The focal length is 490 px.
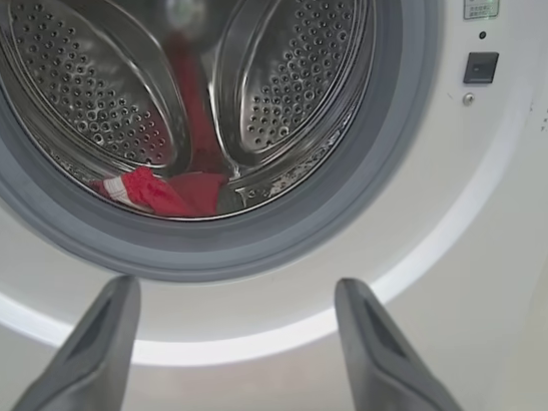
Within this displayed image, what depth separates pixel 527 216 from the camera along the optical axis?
1.253 ft

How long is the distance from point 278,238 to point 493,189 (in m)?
0.16

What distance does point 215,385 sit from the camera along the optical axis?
0.41 meters

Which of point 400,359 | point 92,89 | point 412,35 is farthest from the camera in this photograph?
point 92,89

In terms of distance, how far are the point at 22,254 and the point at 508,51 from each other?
14.34 inches

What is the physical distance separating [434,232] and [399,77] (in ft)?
0.42

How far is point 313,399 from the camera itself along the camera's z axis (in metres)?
0.43

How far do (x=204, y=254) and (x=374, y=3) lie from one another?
21.1 centimetres

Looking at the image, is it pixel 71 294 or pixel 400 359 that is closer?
pixel 400 359

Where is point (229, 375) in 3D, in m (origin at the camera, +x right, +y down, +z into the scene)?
(-0.037, 0.145, 0.402)

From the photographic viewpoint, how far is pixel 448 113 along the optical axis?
0.35 m

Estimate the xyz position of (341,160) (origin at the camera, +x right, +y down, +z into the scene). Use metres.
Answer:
(0.051, -0.033, 0.378)

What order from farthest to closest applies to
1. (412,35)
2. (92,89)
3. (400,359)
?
(92,89)
(412,35)
(400,359)

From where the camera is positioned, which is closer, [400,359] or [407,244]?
[400,359]

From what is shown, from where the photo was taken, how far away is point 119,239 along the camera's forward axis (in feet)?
1.16

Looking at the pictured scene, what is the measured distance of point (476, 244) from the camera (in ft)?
1.26

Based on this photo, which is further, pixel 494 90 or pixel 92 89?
pixel 92 89

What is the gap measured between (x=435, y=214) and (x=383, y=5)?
157mm

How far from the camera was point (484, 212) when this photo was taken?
0.37 metres

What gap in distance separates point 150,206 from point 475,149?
25.9 cm

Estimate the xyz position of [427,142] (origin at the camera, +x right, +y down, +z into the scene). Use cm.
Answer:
(10.9, -4.4, 35.8)

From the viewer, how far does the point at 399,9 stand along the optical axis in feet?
1.02

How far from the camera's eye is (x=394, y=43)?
0.33m
